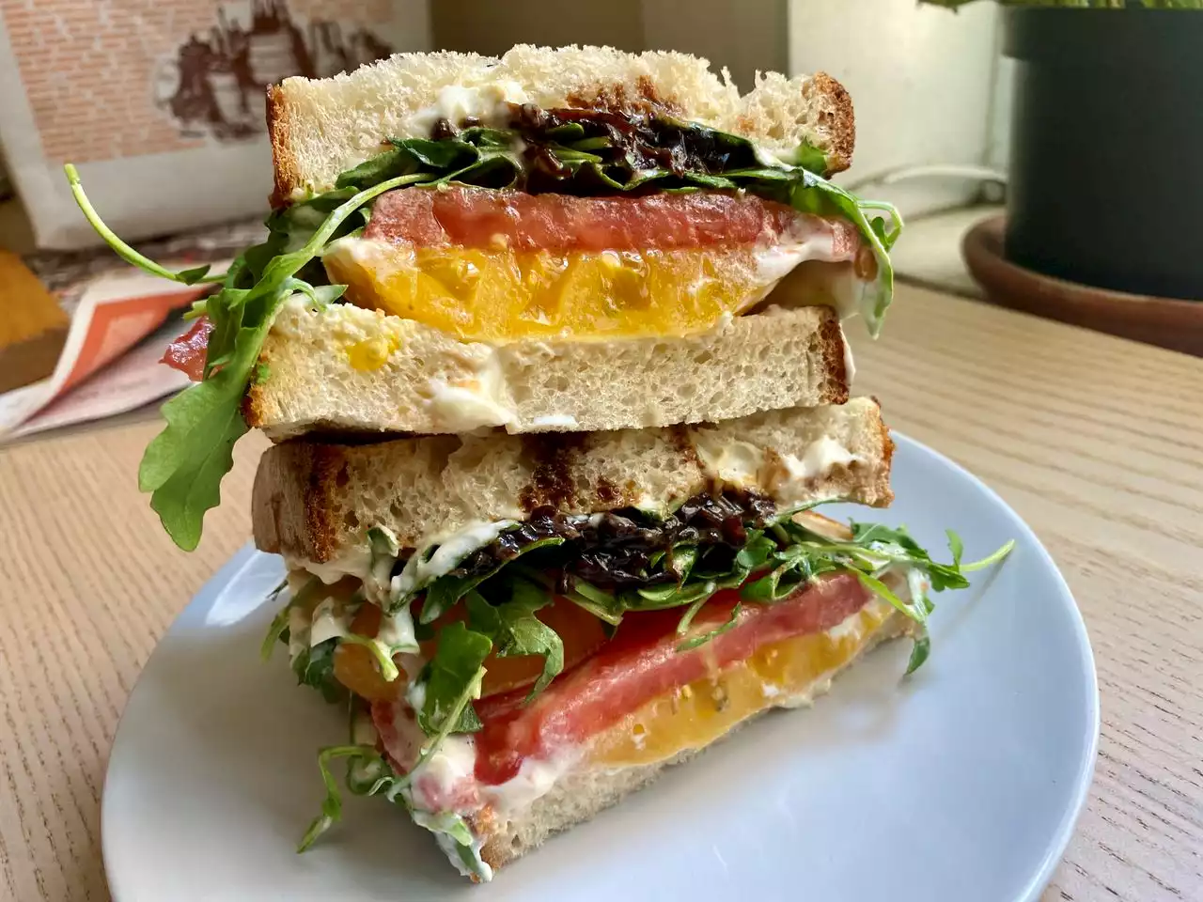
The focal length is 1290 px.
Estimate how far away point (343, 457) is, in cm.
21.9
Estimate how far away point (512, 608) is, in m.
0.227
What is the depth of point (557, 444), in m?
0.232
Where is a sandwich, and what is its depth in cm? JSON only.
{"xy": [551, 421], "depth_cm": 22.3}
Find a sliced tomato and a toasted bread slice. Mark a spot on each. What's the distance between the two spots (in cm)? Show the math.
Sliced tomato: pixel (594, 219), depth ≈ 22.4 cm
Toasted bread slice: pixel (554, 475), depth ≈ 23.1 cm
Gap across the image ≈ 4.5 cm
Depth gap = 23.1 − 22.4 = 0.7 cm
Straight-line distance = √(gap across the image² + depth gap²) = √(4.5² + 0.7²) = 4.6 cm
